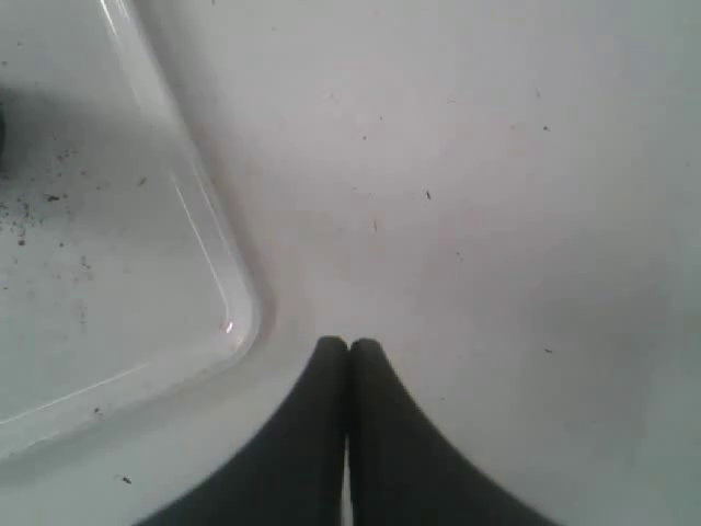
1. please estimate depth for pixel (68, 125)
Options: 15.3 cm | 27.8 cm | 50.7 cm
27.8 cm
2. So which is further, pixel (583, 38) or pixel (302, 455)?
Options: pixel (583, 38) | pixel (302, 455)
pixel (583, 38)
3. Any idea how far pixel (583, 38) is from pixel (355, 278)?
Options: 12.5 cm | 18.5 cm
18.5 cm
4. Give the depth of pixel (510, 468) relative to the camera.
Options: 30.2 cm | 19.5 cm
30.2 cm
5. Say which is nearer to the lens: pixel (262, 333) or pixel (223, 495).
Options: pixel (223, 495) | pixel (262, 333)
pixel (223, 495)
6. How far back from the lens is pixel (355, 278)?
Options: 85.2 cm | 50.0 cm | 17.3 cm | 29.4 cm
29.4 cm
7. Determine the distance from pixel (510, 468) to pixel (68, 125).
Options: 29.9 cm | 47.5 cm | 75.5 cm | 120.1 cm
29.9 cm
